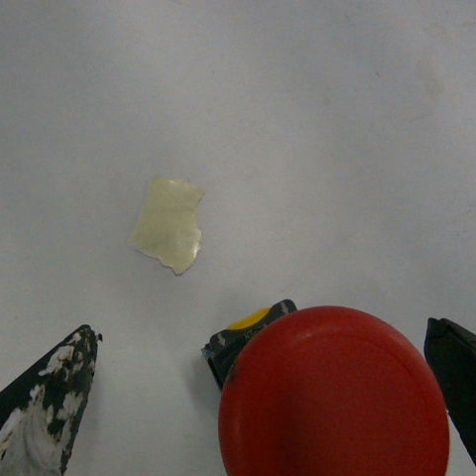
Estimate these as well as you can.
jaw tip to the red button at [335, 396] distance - 3.6 centimetres
